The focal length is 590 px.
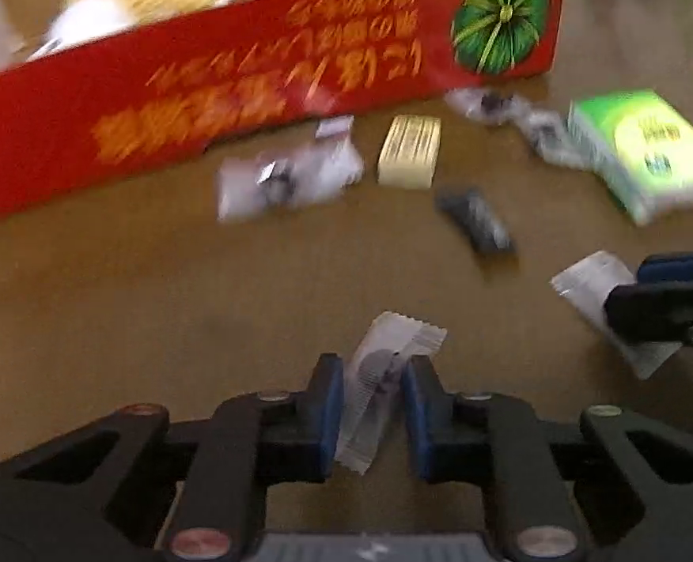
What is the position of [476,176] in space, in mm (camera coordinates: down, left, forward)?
(-44, -55, 245)

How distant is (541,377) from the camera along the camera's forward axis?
6.95 inches

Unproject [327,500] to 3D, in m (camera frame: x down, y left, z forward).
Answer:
(0.061, 0.006, 0.156)

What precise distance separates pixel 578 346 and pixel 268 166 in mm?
146

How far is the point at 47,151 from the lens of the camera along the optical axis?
9.21 inches

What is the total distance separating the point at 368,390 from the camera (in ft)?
0.575

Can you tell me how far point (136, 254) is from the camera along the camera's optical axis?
0.226 meters

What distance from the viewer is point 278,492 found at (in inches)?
6.23

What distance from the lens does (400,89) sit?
278 millimetres

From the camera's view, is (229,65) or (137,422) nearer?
(137,422)

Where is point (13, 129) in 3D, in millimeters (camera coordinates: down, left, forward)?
(-61, 144, 219)

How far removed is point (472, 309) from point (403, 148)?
0.271 feet

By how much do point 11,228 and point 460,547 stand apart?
0.826 ft

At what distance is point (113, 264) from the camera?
222mm

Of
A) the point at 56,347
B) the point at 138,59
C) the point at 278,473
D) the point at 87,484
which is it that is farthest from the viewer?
the point at 138,59

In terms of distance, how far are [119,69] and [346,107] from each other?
0.358 feet

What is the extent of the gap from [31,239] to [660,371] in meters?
0.254

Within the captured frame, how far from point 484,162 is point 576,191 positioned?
4.3 cm

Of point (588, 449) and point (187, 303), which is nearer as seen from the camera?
point (588, 449)

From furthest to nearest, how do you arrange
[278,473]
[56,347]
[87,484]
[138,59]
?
[138,59] → [56,347] → [278,473] → [87,484]

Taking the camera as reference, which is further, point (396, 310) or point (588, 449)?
point (396, 310)

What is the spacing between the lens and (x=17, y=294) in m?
0.214

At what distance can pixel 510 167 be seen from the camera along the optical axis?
0.814 ft
